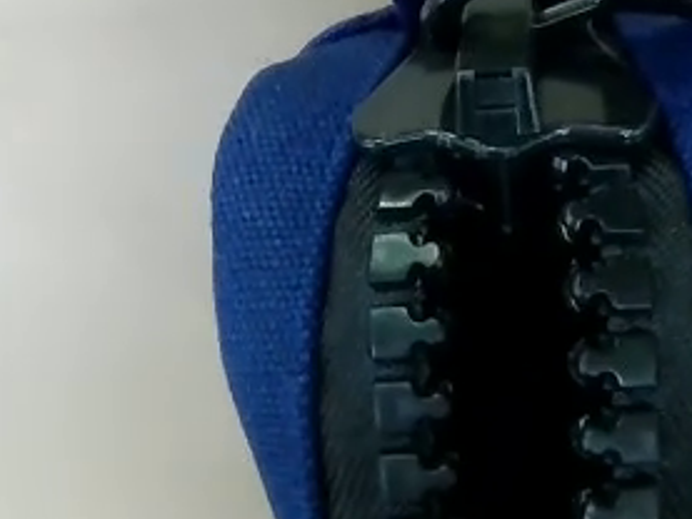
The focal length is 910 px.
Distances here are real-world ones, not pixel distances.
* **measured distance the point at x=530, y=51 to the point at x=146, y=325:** 133 mm
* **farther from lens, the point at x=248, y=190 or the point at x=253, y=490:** the point at x=253, y=490
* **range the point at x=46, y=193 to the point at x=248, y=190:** 120 mm
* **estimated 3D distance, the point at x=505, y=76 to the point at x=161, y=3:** 115 mm
